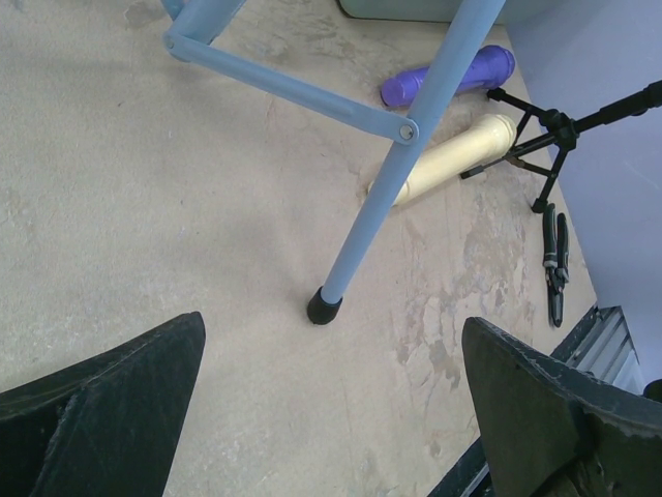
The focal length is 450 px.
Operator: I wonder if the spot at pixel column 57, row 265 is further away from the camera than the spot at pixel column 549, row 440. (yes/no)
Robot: Yes
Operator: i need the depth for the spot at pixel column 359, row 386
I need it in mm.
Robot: I'd say 315 mm.
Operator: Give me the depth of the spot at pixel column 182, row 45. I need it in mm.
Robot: Depth: 234 mm.
